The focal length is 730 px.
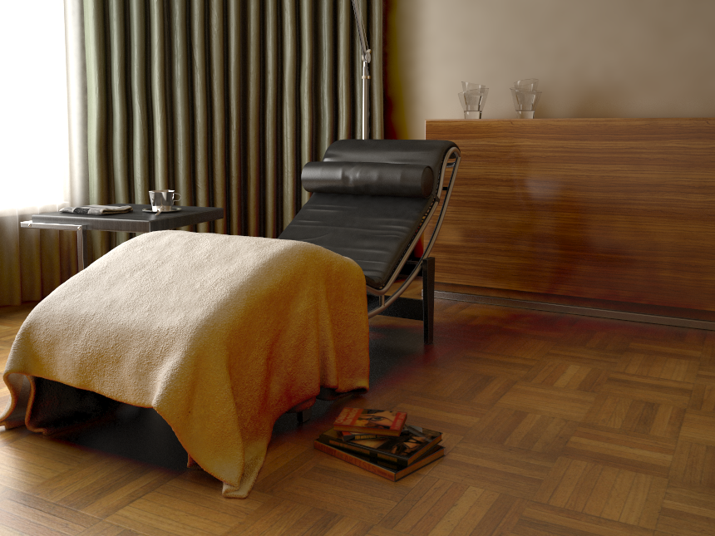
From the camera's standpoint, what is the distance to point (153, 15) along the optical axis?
3.52 metres

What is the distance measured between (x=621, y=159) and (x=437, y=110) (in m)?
1.17

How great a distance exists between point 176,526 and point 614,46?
3001 millimetres

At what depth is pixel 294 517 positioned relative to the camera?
5.36ft

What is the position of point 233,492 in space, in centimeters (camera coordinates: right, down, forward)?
(-28, 51, 172)

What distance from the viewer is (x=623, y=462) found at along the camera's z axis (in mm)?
1892

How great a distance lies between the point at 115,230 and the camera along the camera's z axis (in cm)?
261

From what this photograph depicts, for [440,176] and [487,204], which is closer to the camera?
[440,176]

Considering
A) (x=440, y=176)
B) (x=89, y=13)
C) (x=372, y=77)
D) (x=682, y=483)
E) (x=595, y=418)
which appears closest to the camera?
(x=682, y=483)

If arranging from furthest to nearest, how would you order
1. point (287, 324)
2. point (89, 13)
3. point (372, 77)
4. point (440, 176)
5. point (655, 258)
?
point (372, 77)
point (89, 13)
point (655, 258)
point (440, 176)
point (287, 324)

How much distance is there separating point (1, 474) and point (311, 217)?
1535 millimetres

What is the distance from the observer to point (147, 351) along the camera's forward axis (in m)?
1.78

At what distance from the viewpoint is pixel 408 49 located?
403cm

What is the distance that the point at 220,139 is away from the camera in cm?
374

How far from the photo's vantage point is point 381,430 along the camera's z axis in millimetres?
1911

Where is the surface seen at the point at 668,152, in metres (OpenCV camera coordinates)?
(1.32, -0.49, 3.08)

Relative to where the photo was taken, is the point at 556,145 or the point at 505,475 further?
the point at 556,145

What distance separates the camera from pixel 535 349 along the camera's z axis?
2853 mm

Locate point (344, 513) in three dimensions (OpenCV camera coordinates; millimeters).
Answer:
(-27, 531, 1647)

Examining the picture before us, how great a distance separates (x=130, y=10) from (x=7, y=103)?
0.75 metres

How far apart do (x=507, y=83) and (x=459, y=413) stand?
2171 millimetres

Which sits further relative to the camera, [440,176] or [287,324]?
[440,176]

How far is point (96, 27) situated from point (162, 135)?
591 mm
